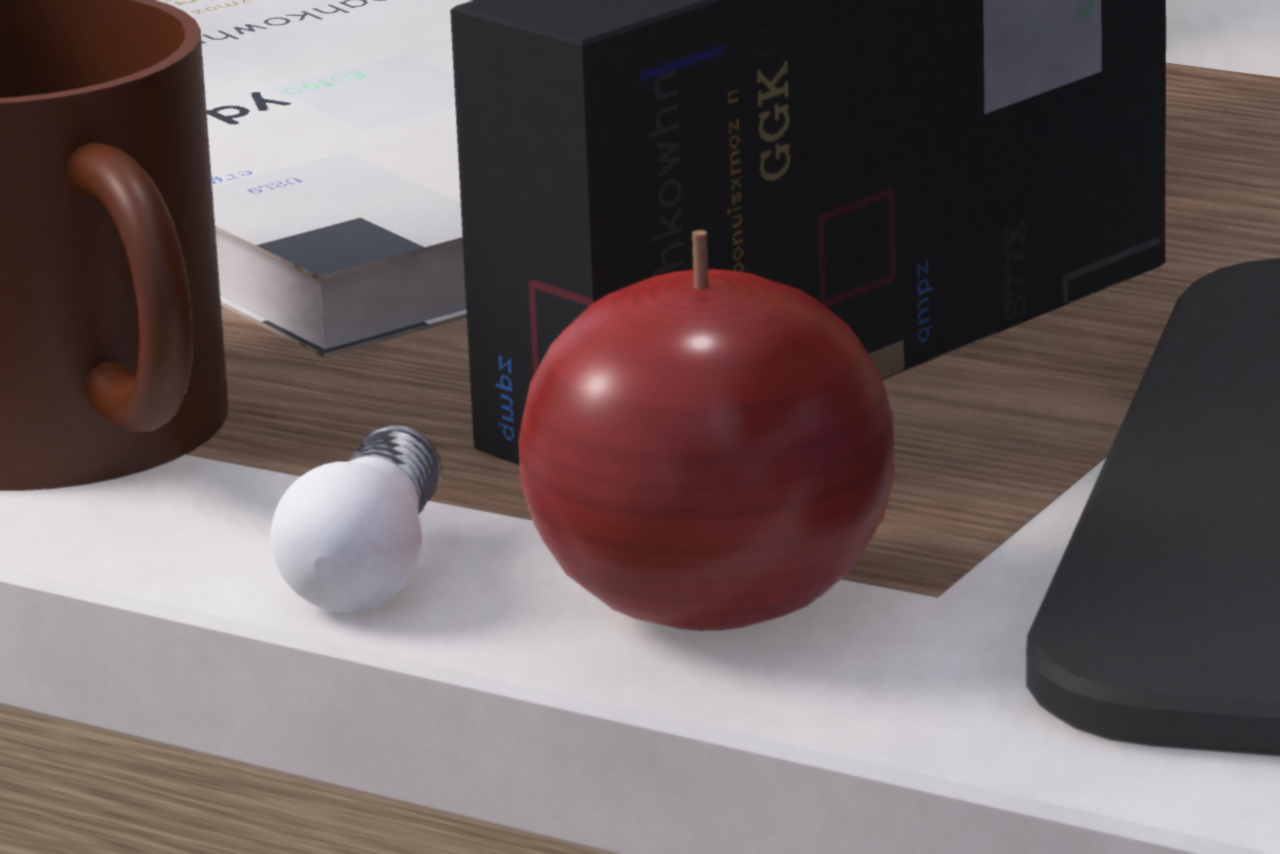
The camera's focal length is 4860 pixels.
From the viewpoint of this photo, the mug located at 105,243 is 932 mm away.
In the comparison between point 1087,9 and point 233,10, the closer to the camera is point 1087,9.
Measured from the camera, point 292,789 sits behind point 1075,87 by 1628 mm.
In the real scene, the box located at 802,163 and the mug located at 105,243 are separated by 136 mm, point to point.
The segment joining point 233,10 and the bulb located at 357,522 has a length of 330 mm.
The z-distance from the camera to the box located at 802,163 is 948 mm.
